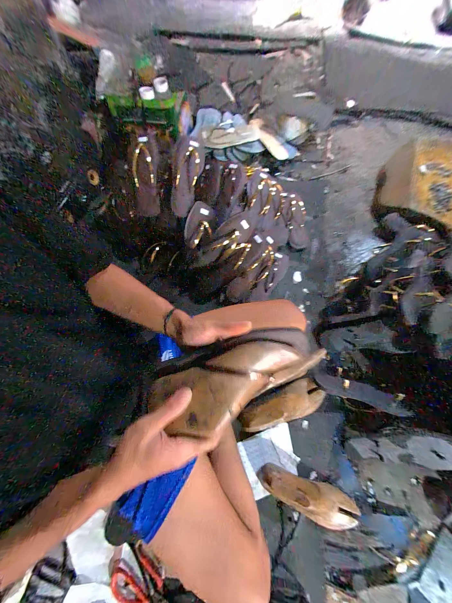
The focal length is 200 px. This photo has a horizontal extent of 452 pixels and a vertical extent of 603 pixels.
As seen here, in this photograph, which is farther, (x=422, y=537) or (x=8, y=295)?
(x=422, y=537)

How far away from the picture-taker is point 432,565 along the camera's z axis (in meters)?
0.453

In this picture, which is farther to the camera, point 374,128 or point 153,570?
point 374,128

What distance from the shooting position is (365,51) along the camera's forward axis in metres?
1.059

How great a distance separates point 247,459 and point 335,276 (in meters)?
0.612

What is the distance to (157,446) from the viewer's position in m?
0.246

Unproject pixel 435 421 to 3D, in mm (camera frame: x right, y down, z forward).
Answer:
(477, 273, 463)

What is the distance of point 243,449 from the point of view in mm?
521

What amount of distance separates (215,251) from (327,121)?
865 millimetres

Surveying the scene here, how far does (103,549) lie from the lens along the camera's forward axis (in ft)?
1.541

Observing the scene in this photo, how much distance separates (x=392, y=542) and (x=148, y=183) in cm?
110.2

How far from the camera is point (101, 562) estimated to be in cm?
46.1

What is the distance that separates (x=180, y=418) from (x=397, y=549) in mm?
625

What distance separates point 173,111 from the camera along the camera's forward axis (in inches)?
26.98

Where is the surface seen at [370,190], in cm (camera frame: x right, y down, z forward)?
(58.9, -45.5, 82.8)

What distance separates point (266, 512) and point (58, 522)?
0.453 metres

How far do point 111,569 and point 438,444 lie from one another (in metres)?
0.785

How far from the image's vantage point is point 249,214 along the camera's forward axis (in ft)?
2.177

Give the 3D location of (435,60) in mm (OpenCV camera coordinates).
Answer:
(1142, -1316, 1105)

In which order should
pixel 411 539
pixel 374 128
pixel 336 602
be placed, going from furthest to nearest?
pixel 374 128 > pixel 411 539 > pixel 336 602

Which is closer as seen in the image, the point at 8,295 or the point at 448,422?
the point at 8,295

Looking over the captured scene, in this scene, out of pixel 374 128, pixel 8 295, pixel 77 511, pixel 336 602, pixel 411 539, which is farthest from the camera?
pixel 374 128

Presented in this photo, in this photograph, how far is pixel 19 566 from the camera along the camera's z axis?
23.3 centimetres
